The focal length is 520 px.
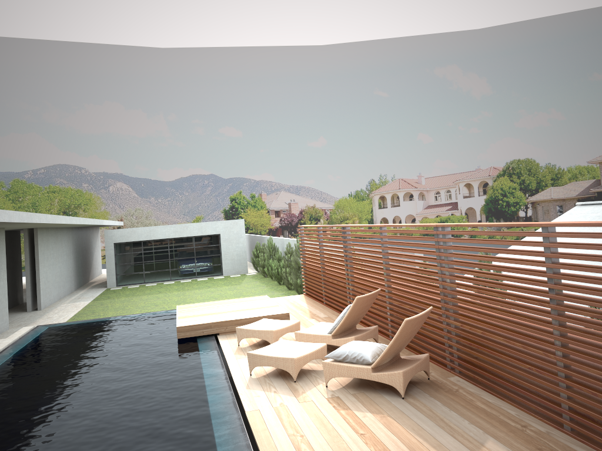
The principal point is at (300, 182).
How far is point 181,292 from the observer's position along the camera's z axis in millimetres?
20890

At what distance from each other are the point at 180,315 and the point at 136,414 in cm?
453

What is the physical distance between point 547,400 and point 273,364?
313 centimetres

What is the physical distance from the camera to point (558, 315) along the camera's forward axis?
4310 millimetres

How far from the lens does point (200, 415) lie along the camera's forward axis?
17.7ft

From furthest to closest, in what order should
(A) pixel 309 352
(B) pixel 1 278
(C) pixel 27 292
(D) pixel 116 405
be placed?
(C) pixel 27 292
(B) pixel 1 278
(A) pixel 309 352
(D) pixel 116 405

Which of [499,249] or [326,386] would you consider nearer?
[499,249]

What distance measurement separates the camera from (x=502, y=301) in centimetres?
511

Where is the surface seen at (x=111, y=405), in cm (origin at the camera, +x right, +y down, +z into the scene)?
(-216, 255, 593)

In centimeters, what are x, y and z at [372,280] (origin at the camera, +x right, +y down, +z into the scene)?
(119, 165, 867)

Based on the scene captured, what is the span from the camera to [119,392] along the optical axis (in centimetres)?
638

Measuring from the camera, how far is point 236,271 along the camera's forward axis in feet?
86.6

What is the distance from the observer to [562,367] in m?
4.31

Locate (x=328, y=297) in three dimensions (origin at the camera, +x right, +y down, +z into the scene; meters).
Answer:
(0.60, 2.47, 11.10)

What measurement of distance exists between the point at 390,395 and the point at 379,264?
2.72m

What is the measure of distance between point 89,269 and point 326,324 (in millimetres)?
24791

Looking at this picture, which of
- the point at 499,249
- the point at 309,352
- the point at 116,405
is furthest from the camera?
the point at 309,352

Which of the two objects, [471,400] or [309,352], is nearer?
[471,400]

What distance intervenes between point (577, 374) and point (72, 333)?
9446 mm

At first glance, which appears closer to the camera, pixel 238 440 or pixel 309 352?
pixel 238 440

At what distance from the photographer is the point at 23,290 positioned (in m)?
27.1

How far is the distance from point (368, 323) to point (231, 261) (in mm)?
18389

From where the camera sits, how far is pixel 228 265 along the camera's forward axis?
26317 millimetres
